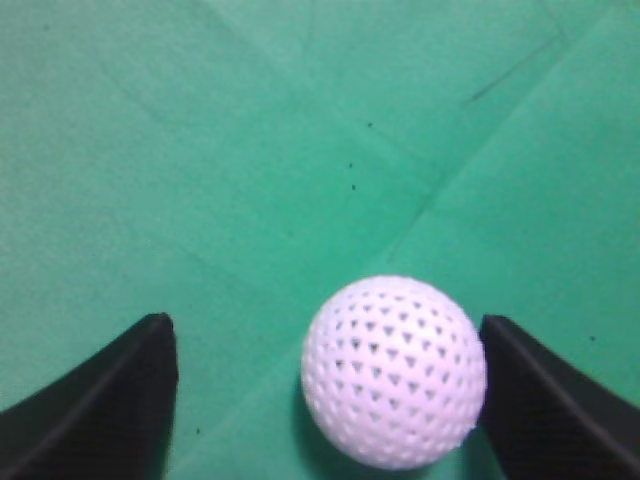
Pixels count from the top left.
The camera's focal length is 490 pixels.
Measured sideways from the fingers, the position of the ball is 0.5 inches right.
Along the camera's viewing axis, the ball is 3.7 inches out.
